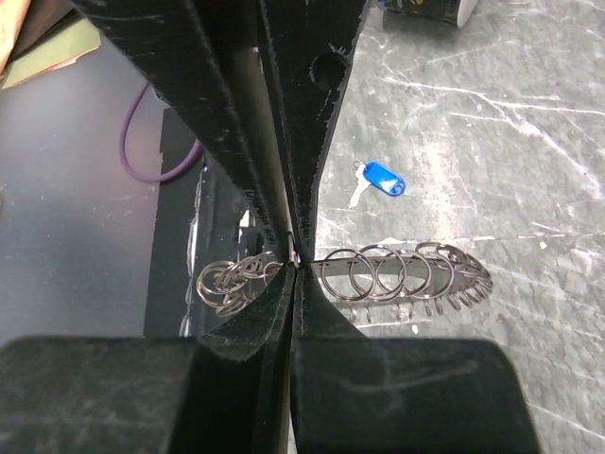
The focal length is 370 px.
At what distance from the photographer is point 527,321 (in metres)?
0.329

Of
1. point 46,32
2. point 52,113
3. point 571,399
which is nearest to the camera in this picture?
point 571,399

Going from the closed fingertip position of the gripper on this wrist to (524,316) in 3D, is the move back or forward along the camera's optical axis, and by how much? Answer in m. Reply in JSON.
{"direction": "forward", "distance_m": 0.181}

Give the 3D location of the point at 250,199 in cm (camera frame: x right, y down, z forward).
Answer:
(-1.7, -0.8, 11.1)

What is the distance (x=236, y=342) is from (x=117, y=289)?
1.359ft

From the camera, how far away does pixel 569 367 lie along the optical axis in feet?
1.023

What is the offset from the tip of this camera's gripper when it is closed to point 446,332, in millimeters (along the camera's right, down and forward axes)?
(132, 80, 192)

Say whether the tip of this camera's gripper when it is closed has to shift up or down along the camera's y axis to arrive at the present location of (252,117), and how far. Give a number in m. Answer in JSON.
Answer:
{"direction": "up", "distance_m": 0.045}

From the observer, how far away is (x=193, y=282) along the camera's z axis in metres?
0.408

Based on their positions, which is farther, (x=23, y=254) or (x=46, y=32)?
(x=46, y=32)

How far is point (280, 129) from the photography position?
93mm

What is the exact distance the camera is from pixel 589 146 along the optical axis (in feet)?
1.179

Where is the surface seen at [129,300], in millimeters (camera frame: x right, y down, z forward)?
(-206, 86, 421)

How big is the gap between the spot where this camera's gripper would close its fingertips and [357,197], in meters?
0.259

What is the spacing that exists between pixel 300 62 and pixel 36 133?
0.609m

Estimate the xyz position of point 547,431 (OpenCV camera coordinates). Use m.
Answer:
(0.196, 0.170, 0.303)

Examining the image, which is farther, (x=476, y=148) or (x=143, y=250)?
(x=143, y=250)

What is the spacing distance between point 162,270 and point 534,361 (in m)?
0.382

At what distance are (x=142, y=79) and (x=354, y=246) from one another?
38.0cm

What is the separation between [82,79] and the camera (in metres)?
0.541

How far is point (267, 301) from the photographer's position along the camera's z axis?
10.2 cm

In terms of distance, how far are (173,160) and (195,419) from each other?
0.463 meters

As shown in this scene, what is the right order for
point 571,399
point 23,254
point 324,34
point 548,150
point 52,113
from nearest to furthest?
point 324,34 < point 571,399 < point 548,150 < point 23,254 < point 52,113

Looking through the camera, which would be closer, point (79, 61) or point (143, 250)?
point (143, 250)

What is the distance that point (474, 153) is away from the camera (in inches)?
15.09

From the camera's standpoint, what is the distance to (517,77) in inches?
15.61

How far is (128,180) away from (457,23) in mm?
427
